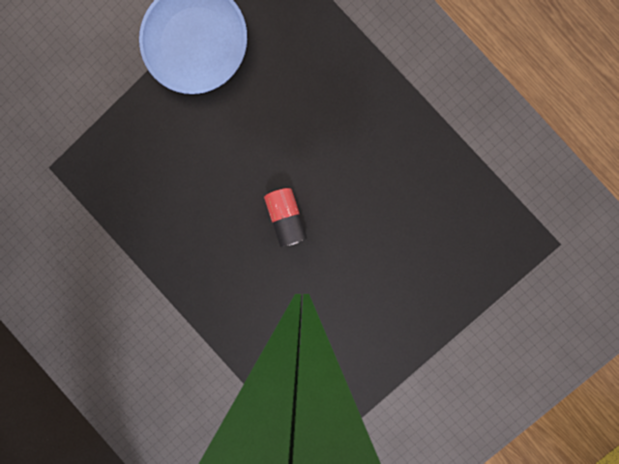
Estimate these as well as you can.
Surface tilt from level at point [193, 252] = 0 degrees
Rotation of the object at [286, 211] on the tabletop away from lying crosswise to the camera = 72 degrees
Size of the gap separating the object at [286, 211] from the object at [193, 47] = 14.6 centimeters
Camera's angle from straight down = 2 degrees
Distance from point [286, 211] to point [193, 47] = 23.8 centimeters
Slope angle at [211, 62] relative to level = 0 degrees
